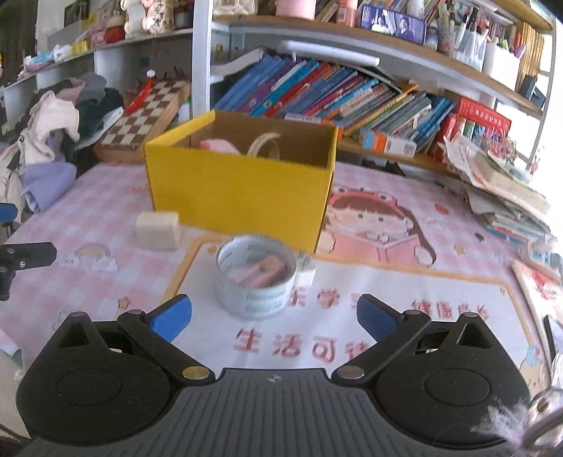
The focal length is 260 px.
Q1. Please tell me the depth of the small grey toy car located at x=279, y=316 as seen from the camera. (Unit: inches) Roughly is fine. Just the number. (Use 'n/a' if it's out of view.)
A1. n/a

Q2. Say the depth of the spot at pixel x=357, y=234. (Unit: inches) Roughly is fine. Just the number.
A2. 15

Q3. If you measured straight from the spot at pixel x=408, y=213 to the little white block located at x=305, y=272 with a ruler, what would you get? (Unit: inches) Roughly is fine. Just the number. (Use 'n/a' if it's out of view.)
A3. 11

